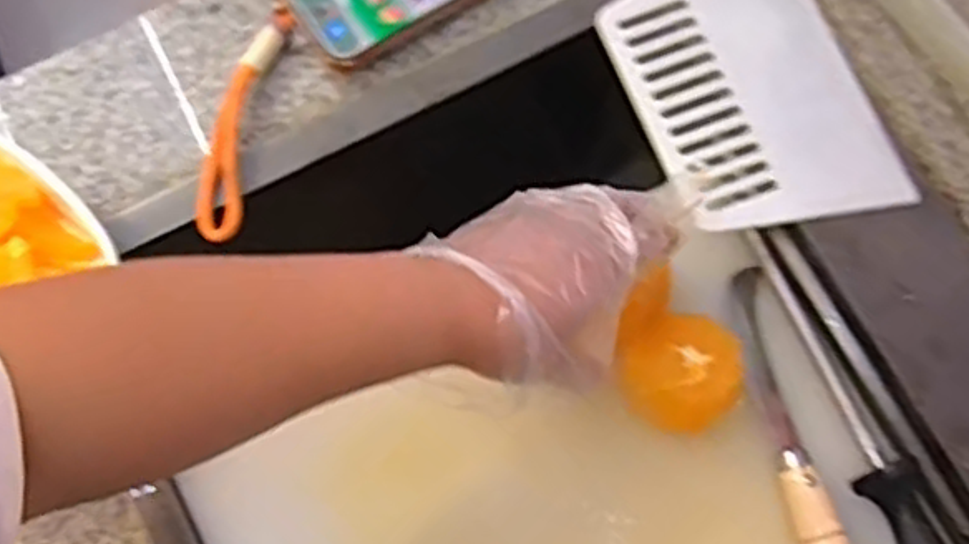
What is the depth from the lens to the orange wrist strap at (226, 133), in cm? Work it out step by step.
Edge pixels: (276, 6), (211, 244)
Real span parallel to the image plane: about 13.5 cm
Span in pixels = sqrt((276 - 211)^2 + (244 - 6)^2) = 247 px
Focal length: about 970 px
Depth = focal length * real span / span in pixels = 970 * 13.5 / 247 = 53.0 cm
